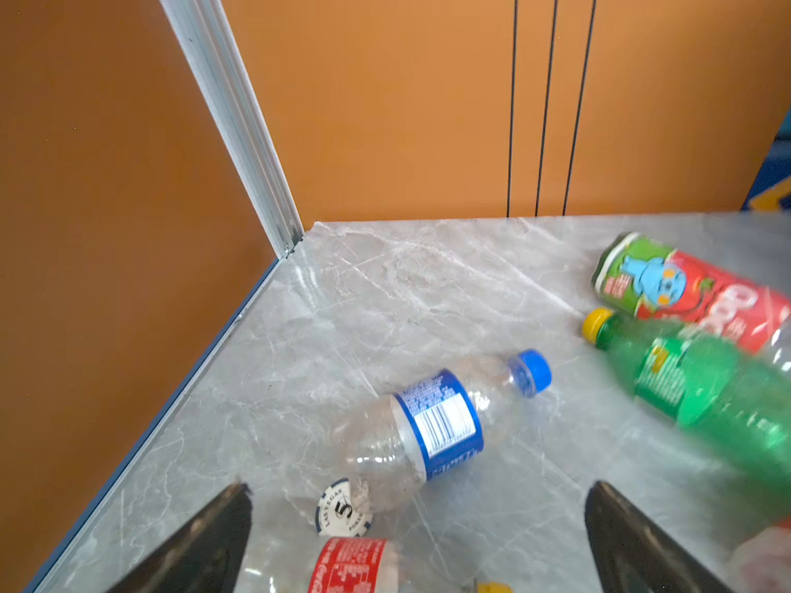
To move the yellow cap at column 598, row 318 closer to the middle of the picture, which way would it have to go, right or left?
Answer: Left.
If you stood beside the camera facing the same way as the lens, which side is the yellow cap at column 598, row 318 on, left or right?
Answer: Right.
